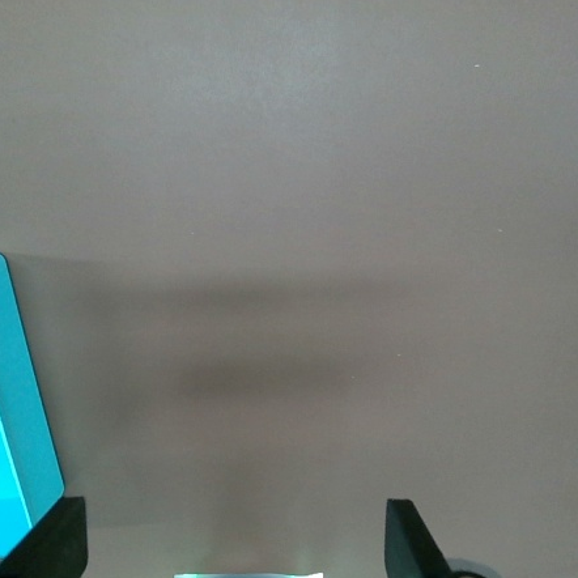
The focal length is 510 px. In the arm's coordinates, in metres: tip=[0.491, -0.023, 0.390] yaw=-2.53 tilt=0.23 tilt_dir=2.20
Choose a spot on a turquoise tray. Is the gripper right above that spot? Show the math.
Turquoise tray: at (12, 378)
Going straight down, the gripper lands at: (258, 259)
Error right in the picture ≈ -0.255 m
Error up in the picture ≈ -0.106 m
Picture right, in the arm's axes = (cos(yaw), sin(yaw)) = (cos(-2.53), sin(-2.53)) = (-0.819, -0.574)
Picture up, in the arm's axes = (-sin(yaw), cos(yaw)) = (0.574, -0.819)
Move = error right × picture right + error up × picture up = -0.255 × (-0.819, -0.574) + (-0.106) × (0.574, -0.819) = (0.148, 0.233) m
New position = tip + move = (0.491, -0.023) + (0.148, 0.233) = (0.639, 0.210) m
Distance to move = √(0.148² + 0.233²) = 0.276 m
Lined up (within 0.02 m)? 0.276 ≥ 0.02, so no
